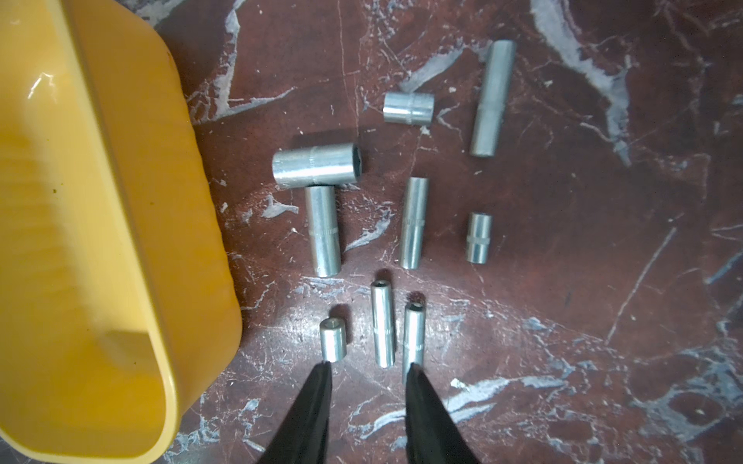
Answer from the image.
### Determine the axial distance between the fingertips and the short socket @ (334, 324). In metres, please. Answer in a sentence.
The forward offset of the short socket @ (334, 324) from the gripper's fingertips along the approach axis is 0.060 m.

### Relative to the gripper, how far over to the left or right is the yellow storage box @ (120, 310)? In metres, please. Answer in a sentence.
The left/right gap between the gripper fingers and the yellow storage box @ (120, 310) measures 0.198 m to the left.

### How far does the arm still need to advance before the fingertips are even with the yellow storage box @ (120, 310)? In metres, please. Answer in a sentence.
The remaining forward travel before the fingers are even with the yellow storage box @ (120, 310) is 0.095 m.

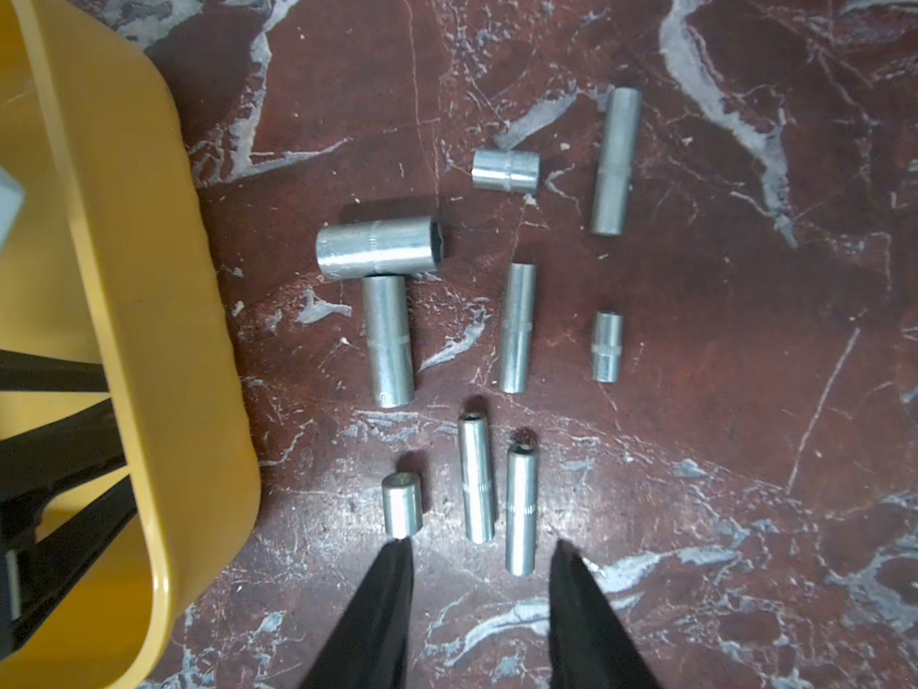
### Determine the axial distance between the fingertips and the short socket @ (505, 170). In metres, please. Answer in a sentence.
The forward offset of the short socket @ (505, 170) from the gripper's fingertips along the approach axis is 0.103 m.

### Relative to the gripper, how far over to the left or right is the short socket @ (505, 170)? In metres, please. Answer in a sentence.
The left/right gap between the gripper fingers and the short socket @ (505, 170) measures 0.010 m to the right.

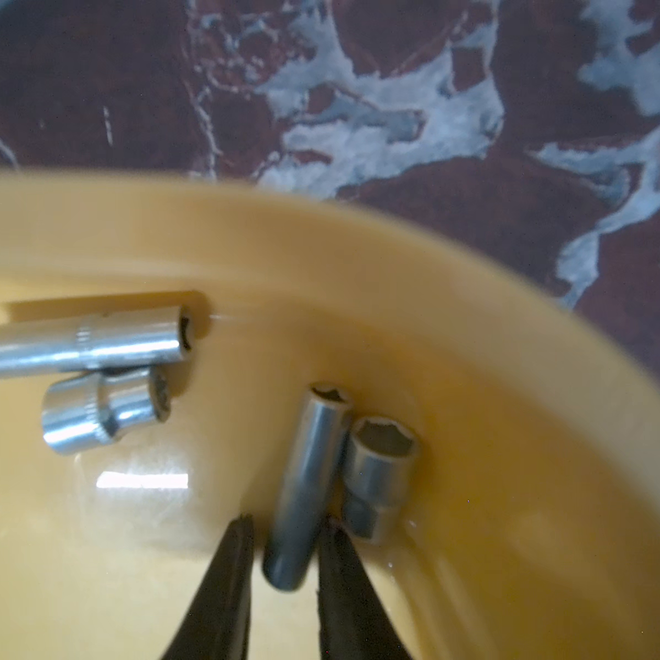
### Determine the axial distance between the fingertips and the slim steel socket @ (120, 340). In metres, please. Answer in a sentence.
The forward offset of the slim steel socket @ (120, 340) from the gripper's fingertips along the approach axis is 0.010 m.

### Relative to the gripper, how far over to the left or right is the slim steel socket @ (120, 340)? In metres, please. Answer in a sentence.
The left/right gap between the gripper fingers and the slim steel socket @ (120, 340) measures 0.037 m to the left.

